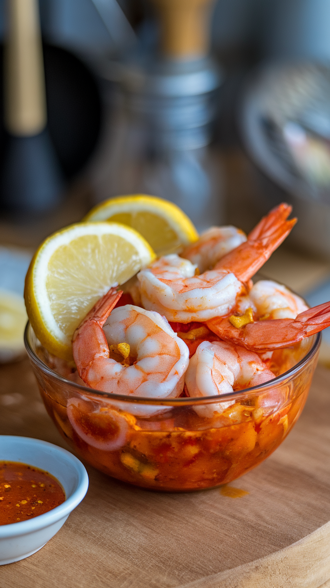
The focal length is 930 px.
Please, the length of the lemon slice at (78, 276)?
6.4 centimetres
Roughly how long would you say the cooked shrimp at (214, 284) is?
7.4 centimetres
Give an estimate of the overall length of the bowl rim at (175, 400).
11.0 centimetres
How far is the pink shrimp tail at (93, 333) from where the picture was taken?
39.1 centimetres
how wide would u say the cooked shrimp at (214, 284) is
3.3 centimetres
